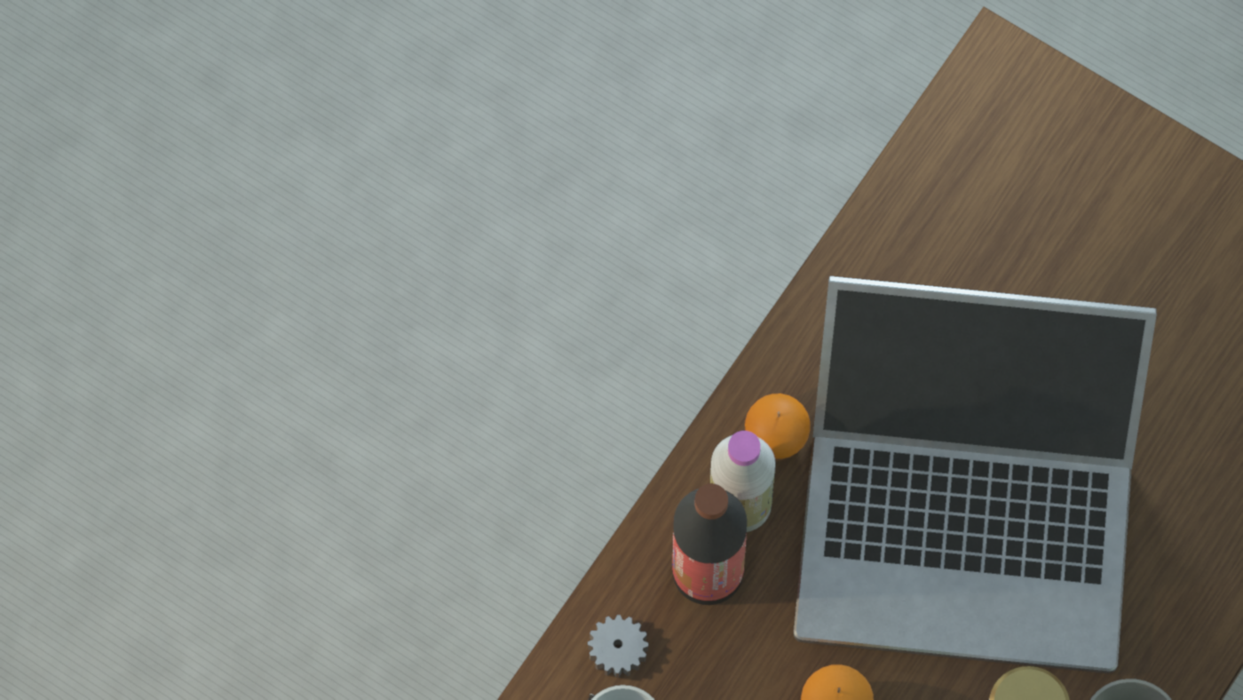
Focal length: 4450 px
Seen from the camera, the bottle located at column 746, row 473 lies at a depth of thirteen feet.
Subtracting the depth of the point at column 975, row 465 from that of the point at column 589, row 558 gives two feet.
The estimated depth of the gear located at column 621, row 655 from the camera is fourteen feet.
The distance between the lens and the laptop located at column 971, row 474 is fourteen feet.
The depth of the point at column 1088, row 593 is fourteen feet.
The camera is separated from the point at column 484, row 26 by seventeen feet.
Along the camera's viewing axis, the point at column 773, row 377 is fourteen feet out.
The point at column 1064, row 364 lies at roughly fourteen feet from the camera.
